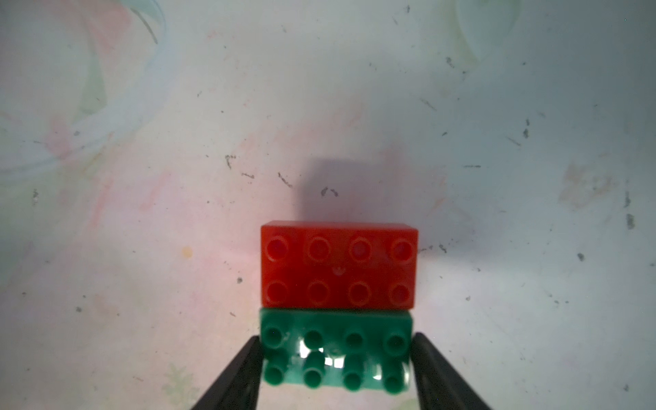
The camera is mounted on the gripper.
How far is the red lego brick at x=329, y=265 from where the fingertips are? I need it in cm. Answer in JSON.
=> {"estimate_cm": 3.5}
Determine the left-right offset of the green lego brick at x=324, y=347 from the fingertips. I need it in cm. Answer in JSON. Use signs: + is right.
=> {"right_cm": -0.3}
